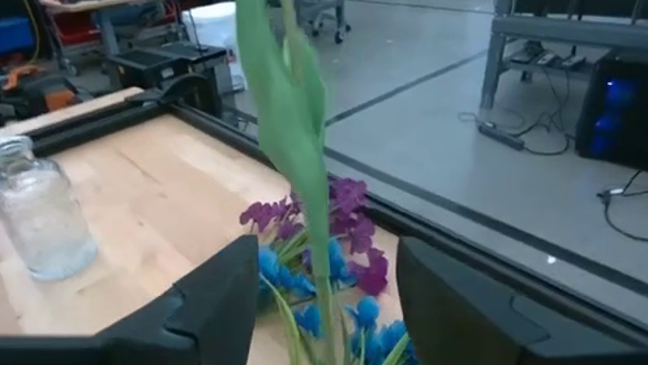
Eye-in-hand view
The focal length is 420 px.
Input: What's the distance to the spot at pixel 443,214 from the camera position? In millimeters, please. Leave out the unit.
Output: 1814
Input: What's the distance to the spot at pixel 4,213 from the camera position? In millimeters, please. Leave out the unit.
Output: 333
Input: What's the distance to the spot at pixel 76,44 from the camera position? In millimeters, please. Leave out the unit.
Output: 3355
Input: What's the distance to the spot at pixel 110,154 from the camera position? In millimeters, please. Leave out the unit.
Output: 571
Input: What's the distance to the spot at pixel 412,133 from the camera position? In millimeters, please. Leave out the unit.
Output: 2433
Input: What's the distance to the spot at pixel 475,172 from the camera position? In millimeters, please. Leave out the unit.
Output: 2077
